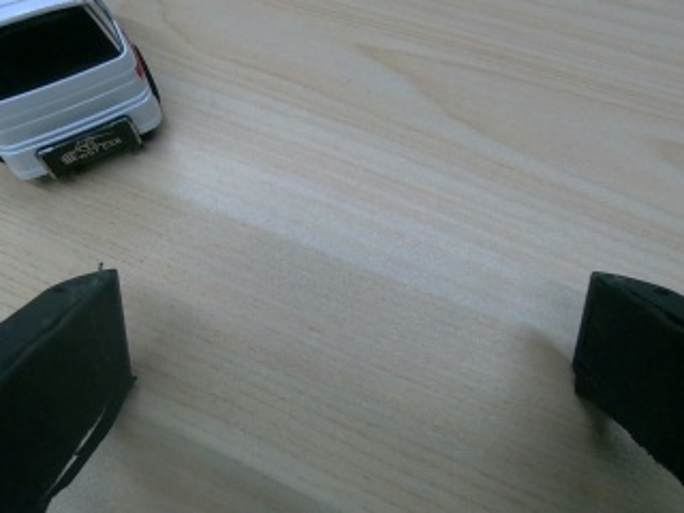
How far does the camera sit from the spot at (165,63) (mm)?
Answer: About 135 mm
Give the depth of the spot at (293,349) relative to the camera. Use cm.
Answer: About 9.8 cm
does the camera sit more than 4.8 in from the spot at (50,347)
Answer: No
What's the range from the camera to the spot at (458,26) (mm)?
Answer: About 148 mm
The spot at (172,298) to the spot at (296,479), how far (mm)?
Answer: About 46 mm
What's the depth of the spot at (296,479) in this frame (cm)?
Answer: About 8.6 cm
